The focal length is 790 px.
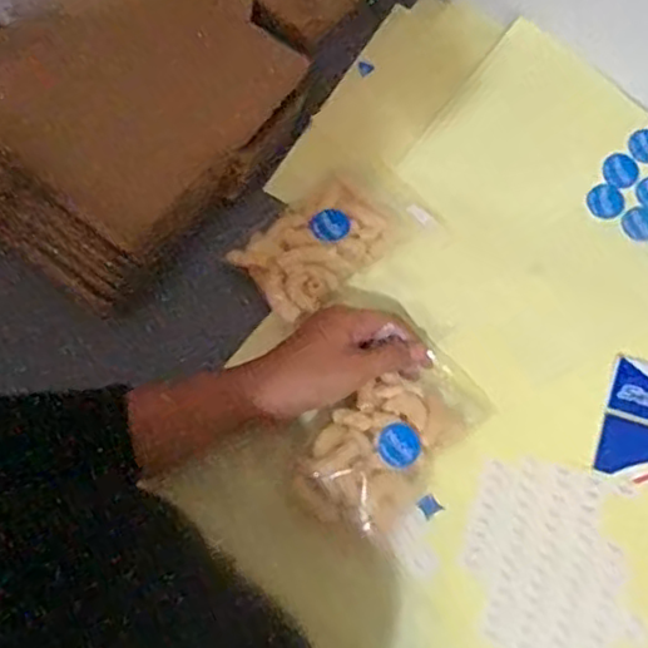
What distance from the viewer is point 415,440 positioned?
535mm

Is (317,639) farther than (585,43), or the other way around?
(585,43)

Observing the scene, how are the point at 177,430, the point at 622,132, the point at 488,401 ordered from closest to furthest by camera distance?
1. the point at 177,430
2. the point at 488,401
3. the point at 622,132

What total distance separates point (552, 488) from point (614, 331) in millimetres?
125

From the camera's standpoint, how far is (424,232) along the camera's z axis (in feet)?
1.970

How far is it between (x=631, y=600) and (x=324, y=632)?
207 mm

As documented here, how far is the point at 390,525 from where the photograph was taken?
0.545m

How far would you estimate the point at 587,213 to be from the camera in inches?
24.11

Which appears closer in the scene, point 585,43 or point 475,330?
point 475,330

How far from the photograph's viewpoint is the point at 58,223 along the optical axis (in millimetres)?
623

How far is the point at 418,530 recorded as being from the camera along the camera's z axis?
55.1 centimetres

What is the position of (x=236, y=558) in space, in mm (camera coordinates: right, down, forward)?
(-58, 154, 522)

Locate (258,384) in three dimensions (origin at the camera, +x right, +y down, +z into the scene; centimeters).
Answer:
(-4.3, 4.0, 52.6)

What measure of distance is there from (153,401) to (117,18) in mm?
319

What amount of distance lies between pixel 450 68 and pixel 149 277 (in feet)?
0.996

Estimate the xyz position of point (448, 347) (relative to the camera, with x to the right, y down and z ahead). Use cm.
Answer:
(9.1, 1.7, 58.4)

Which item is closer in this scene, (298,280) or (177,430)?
(177,430)

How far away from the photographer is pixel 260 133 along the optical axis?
624mm

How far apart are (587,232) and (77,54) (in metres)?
0.425

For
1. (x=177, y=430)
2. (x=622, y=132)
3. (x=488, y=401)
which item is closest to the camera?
(x=177, y=430)

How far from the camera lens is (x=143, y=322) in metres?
0.653

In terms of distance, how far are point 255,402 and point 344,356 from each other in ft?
0.220

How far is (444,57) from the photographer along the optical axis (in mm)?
659
